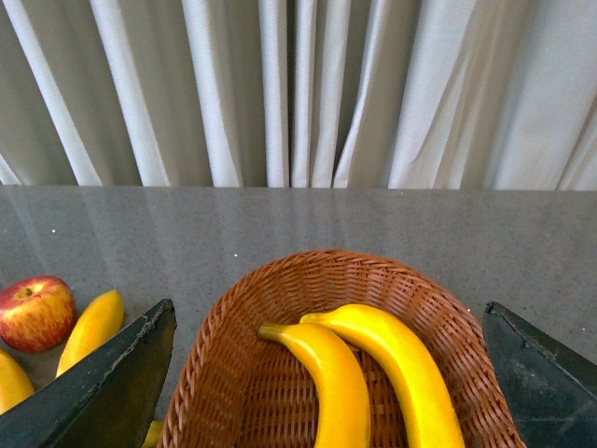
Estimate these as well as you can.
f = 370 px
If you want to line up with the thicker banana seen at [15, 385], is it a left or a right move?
left
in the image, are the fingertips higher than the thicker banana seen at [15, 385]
yes
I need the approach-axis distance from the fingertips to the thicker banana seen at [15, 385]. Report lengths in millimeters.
~122 millimeters
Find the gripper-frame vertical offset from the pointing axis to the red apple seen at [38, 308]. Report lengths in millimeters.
down: 177 millimeters
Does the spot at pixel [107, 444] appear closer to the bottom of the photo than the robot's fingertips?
yes
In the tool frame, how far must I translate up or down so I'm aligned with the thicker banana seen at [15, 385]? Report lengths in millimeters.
down: 196 millimeters
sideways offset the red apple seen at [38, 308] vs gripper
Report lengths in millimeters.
left: 261 millimeters
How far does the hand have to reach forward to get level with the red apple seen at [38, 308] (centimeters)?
~19 centimeters
